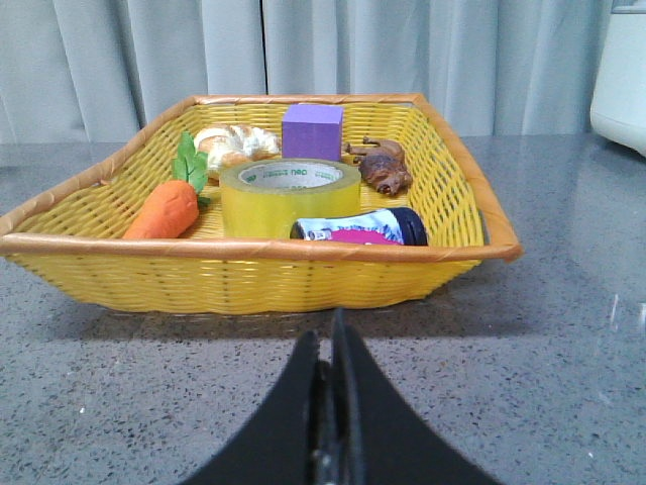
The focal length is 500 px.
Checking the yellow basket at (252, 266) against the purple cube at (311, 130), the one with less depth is the yellow basket.
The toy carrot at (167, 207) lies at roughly 0.383 meters from the camera.
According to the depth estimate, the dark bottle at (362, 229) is 0.299 meters from the camera.
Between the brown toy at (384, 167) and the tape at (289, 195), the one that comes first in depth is the tape.
